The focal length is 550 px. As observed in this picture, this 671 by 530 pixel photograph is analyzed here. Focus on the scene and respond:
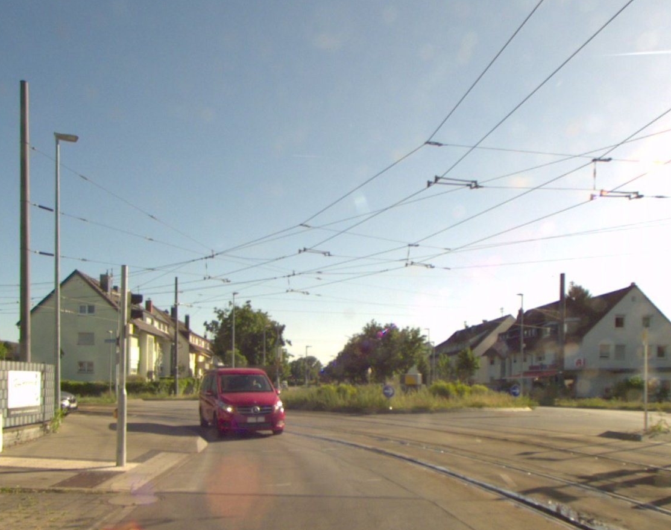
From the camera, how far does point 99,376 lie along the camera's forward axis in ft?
164

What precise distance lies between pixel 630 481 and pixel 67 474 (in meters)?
9.41

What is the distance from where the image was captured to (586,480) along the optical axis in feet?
28.8

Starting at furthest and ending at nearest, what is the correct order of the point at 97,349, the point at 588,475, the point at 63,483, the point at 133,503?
the point at 97,349, the point at 588,475, the point at 63,483, the point at 133,503

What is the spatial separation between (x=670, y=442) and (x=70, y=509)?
549 inches

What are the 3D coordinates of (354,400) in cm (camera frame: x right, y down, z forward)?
(84, 647, 2572)

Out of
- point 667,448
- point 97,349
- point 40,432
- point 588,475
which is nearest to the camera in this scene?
point 588,475

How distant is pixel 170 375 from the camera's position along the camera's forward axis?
187ft

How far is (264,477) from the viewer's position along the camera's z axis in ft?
29.0

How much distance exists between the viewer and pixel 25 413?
37.2 ft

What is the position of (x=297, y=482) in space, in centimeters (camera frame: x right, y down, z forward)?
(-64, 353, 845)

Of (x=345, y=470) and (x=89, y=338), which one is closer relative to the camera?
(x=345, y=470)

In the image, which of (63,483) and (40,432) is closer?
(63,483)

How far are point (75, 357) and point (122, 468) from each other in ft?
154

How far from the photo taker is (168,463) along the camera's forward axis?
33.5 feet

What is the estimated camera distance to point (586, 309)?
57.8 meters

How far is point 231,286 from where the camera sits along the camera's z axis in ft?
91.4

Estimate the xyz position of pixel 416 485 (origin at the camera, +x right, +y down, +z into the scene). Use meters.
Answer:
(1.26, 3.45, 8.24)

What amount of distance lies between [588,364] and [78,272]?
159ft

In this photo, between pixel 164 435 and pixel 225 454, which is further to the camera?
pixel 164 435

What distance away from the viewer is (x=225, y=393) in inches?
631

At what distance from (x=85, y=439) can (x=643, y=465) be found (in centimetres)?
1232

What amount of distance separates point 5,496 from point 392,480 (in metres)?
5.87
